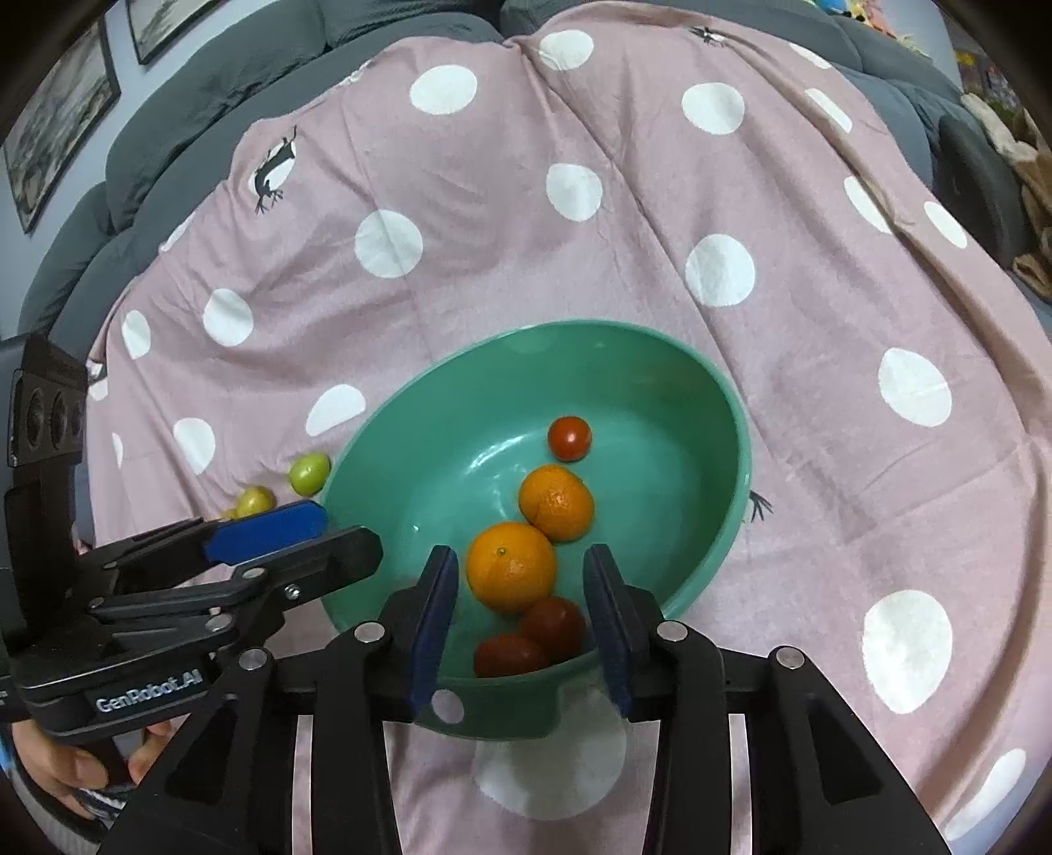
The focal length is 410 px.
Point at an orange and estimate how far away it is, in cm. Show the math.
Position in the image: (509, 568)
Edge pixels: (510, 521), (510, 613)
Apparent size = 613 - 521 = 92 px
Physical size ≈ 4.4 cm
Distance = focal length × physical size / apparent size = 410 × 4.4 / 92 = 19.6 cm
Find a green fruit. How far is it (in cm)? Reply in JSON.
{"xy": [308, 473], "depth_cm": 33.1}
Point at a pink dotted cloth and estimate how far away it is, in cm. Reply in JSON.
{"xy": [714, 191], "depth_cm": 28.7}
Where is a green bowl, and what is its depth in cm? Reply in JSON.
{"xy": [440, 461], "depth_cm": 26.5}
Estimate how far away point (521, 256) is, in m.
0.376
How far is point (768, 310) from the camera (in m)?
0.273
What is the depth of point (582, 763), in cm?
13.3
